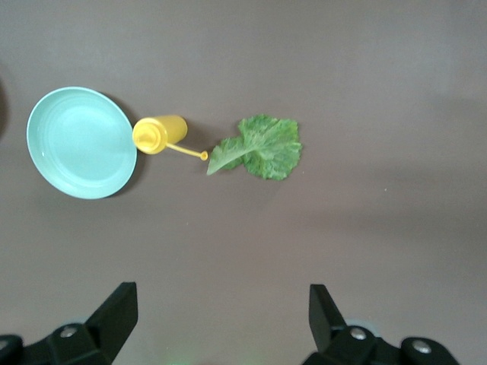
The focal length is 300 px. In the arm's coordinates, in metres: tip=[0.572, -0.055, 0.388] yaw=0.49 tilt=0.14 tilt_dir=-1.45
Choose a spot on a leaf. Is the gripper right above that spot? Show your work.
Leaf: pixel (268, 147)
Going straight down, the gripper lands at: (247, 165)
Error right in the picture ~ 0.036 m
Error up in the picture ~ 0.033 m
Picture right, in the arm's axes = (cos(yaw), sin(yaw)) = (cos(0.49), sin(0.49)) = (0.882, 0.471)
Picture up, in the arm's axes = (-sin(yaw), cos(yaw)) = (-0.471, 0.882)
Move = error right * picture right + error up * picture up = 0.036 * (0.882, 0.471) + 0.033 * (-0.471, 0.882) = (0.016, 0.046) m
New position = tip + move = (0.572, -0.055) + (0.016, 0.046) = (0.588, -0.009) m
Length of the move = sqrt(0.016**2 + 0.046**2) = 0.049 m
Lined up (within 0.02 m)? 0.049 >= 0.02, so no
